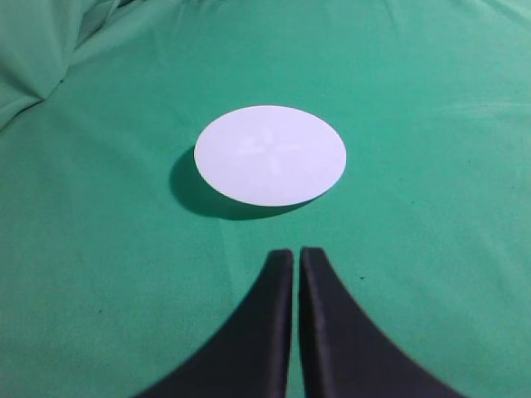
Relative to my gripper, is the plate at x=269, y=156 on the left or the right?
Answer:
left
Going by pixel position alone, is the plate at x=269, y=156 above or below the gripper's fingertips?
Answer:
above
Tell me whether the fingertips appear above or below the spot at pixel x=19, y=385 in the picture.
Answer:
above
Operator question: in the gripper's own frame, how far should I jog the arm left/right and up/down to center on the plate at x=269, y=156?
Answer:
left by 0.020 meters, down by 0.045 meters
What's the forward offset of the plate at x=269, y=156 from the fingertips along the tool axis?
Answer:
0.225 meters
